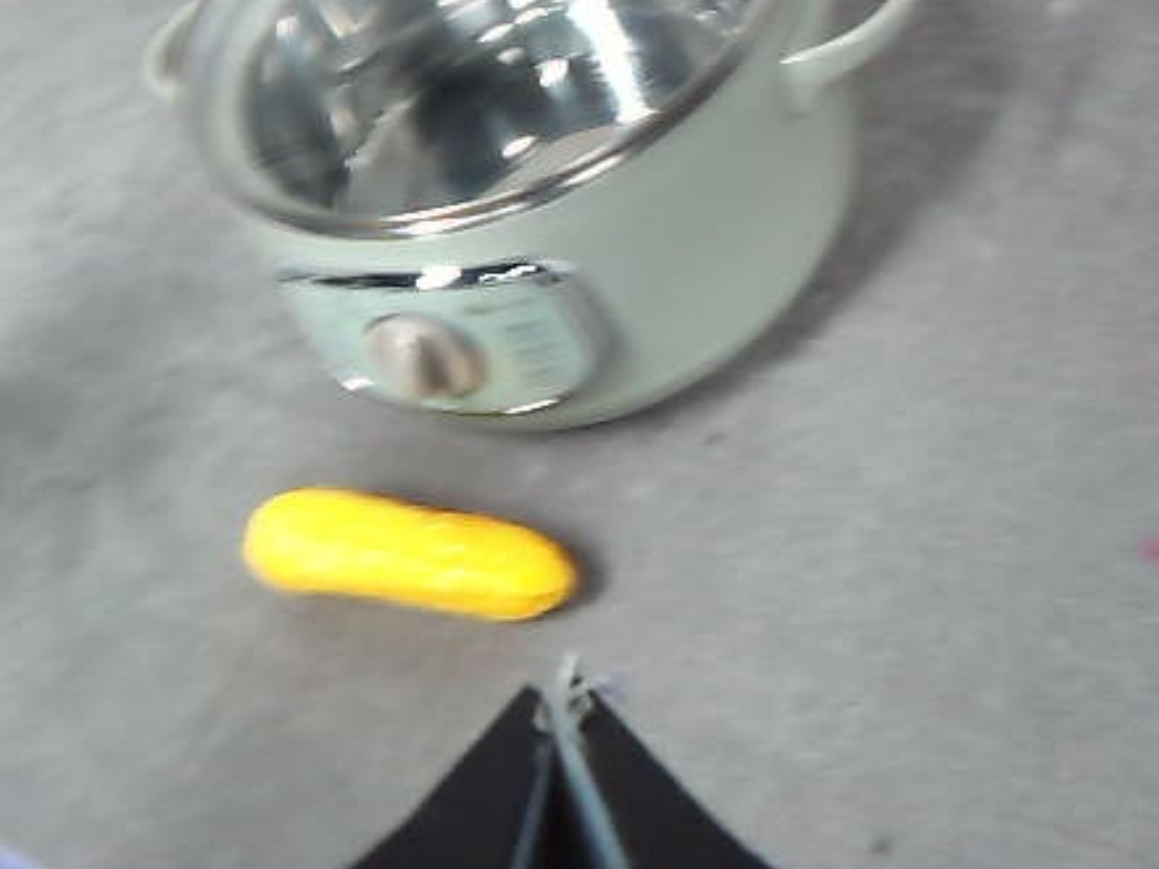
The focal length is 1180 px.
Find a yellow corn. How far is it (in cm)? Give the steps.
Position in the image: (317, 538)
Opposite edges: (404, 601), (417, 507)
Span in pixels = √((417 − 404)² + (601 − 507)²) = 95 px
True span ≈ 3.5 cm
Depth = focal length × true span ÷ span in pixels = 1180 × 3.5 ÷ 95 = 43.5 cm
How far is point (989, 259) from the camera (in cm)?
45.7
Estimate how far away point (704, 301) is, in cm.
41.3
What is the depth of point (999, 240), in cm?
46.0
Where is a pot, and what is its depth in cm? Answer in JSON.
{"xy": [522, 106], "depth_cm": 51.7}
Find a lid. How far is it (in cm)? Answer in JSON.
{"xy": [446, 38], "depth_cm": 50.6}
